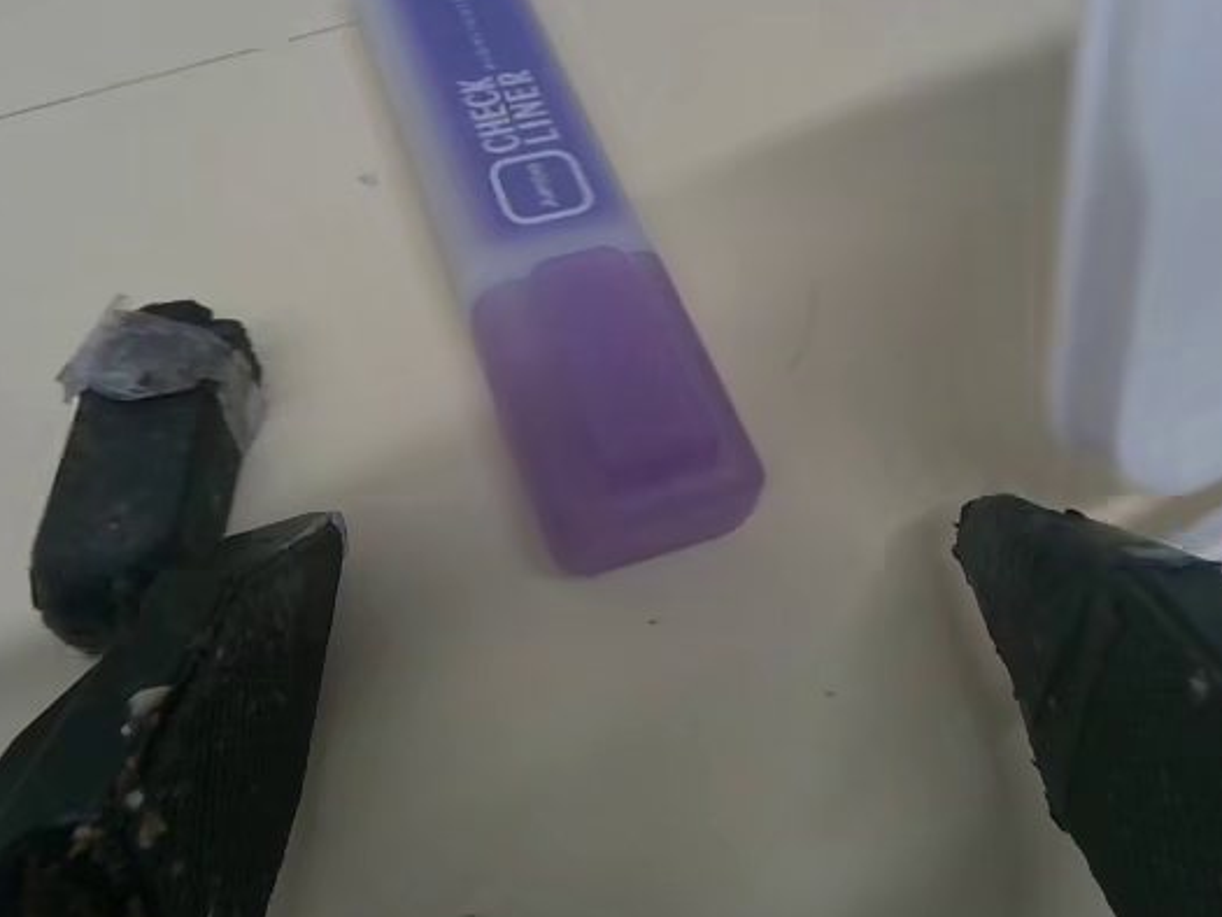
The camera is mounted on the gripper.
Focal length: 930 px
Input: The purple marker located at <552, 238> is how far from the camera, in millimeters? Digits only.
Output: 118
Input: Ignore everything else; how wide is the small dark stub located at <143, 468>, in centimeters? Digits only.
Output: 1.9
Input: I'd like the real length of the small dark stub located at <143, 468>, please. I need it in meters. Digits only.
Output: 0.042
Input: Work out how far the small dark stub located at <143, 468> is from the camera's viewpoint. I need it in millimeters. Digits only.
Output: 102
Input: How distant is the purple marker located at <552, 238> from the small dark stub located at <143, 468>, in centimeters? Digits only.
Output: 5.6
